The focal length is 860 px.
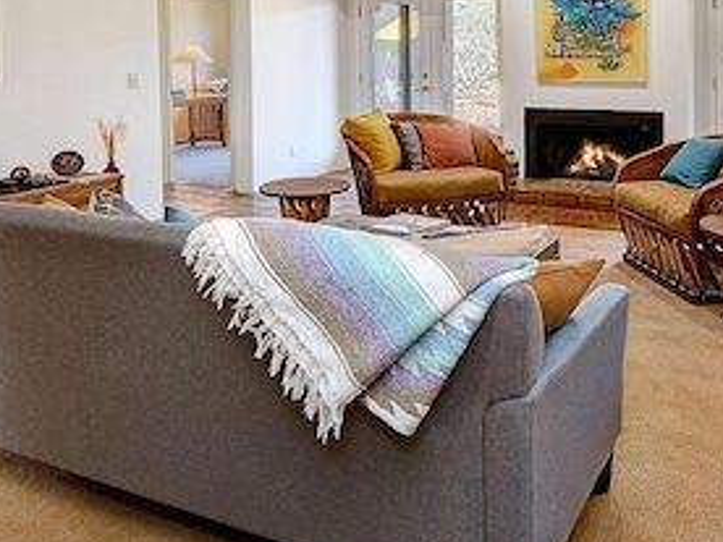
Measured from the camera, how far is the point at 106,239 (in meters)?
2.02

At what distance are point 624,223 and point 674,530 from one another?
293 cm

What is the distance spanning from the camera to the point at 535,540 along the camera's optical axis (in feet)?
5.44

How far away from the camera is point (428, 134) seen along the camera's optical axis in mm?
5948

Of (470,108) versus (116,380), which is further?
(470,108)

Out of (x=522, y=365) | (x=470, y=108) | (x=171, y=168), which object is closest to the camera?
(x=522, y=365)

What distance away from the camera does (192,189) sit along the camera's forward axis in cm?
810

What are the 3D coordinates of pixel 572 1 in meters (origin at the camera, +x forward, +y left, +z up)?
(6.88, -1.77, 2.26)

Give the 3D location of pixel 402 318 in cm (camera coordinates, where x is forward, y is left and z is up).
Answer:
(160, -8, -9)

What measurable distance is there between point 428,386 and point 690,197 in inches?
120

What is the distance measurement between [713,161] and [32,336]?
3.60m

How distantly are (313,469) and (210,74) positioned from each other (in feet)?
39.5

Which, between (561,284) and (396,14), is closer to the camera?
(561,284)

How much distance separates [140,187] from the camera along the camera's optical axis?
20.7 feet

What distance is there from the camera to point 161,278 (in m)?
1.95

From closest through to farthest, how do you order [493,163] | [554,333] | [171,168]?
[554,333], [493,163], [171,168]

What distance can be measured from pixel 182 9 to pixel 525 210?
7710mm

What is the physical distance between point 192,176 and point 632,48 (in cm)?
457

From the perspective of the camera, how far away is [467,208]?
5691 mm

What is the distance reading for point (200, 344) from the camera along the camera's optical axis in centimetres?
194

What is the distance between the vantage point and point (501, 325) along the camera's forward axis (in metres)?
1.58

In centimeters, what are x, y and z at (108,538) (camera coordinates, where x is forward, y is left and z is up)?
(232, 64, -68)

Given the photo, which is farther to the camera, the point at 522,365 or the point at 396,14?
the point at 396,14
